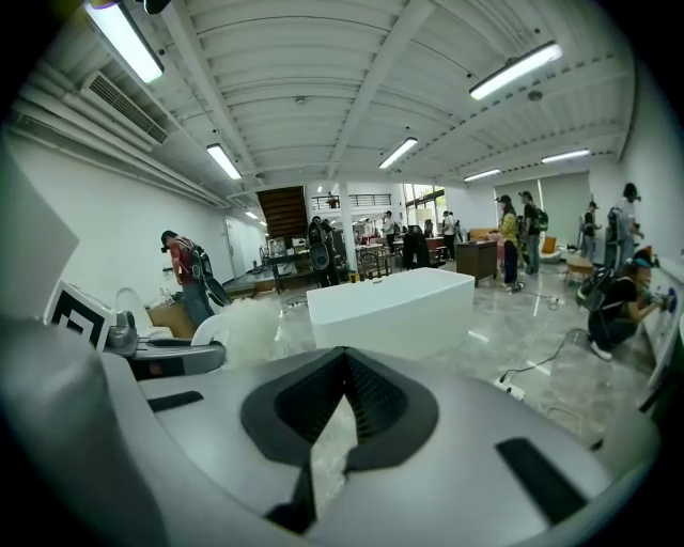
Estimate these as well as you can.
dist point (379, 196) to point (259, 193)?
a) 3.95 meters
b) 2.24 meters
a
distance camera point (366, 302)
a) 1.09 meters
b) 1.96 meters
a
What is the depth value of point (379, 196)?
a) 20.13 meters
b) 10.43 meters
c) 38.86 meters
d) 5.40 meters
d
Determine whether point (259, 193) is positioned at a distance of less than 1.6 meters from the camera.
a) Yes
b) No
b
